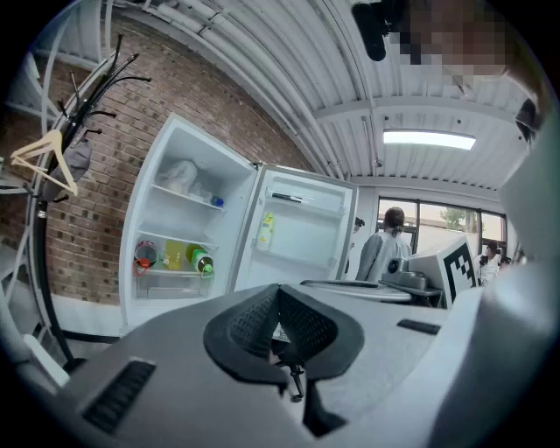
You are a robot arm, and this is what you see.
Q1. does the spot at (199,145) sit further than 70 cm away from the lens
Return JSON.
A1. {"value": false}

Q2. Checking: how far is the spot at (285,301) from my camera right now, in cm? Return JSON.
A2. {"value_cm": 9.1}

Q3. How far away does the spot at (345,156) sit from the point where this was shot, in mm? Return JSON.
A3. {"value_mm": 2312}

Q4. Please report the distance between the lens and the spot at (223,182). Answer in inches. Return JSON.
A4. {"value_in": 32.8}

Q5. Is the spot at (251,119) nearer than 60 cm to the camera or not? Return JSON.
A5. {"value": false}

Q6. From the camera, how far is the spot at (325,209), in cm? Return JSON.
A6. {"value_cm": 55.7}

